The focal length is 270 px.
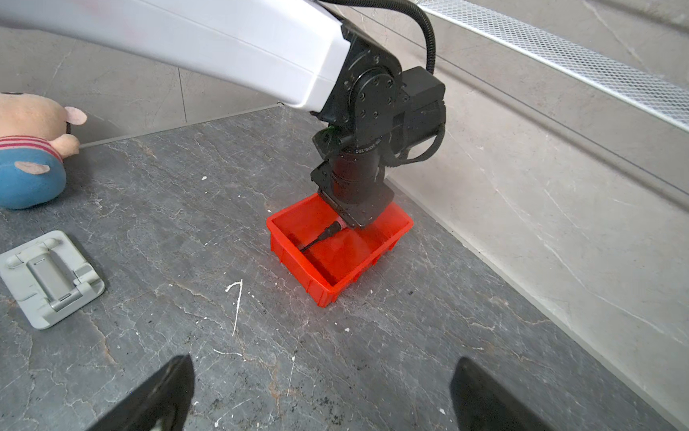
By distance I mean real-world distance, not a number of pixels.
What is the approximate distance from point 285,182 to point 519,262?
17.46 inches

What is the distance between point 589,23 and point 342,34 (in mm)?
357

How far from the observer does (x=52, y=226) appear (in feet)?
1.077

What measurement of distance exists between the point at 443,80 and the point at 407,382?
443 millimetres

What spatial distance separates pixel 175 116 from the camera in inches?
22.83

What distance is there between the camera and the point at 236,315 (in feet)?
1.072

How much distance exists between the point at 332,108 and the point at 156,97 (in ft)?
1.746

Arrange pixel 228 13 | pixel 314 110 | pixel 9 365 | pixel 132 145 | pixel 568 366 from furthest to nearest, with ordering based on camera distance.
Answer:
pixel 132 145 → pixel 568 366 → pixel 9 365 → pixel 314 110 → pixel 228 13

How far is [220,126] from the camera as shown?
0.553m

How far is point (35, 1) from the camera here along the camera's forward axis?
0.099m

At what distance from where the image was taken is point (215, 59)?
144 mm

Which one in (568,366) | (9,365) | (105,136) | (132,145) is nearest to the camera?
(9,365)

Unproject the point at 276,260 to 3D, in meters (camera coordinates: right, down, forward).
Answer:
(-0.103, 0.062, 0.390)

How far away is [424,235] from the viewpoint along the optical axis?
509 millimetres

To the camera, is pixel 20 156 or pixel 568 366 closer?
pixel 20 156

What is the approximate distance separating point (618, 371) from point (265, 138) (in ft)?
2.352

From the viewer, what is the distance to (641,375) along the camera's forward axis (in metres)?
0.441

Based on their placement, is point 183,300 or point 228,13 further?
point 183,300

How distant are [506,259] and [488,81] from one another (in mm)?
291

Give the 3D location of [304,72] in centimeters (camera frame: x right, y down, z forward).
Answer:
(-2.7, -8.7, 17.1)

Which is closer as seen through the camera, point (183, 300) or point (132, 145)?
point (183, 300)

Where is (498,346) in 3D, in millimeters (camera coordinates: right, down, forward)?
(220, 176, 406)

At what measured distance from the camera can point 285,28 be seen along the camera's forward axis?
0.151 metres
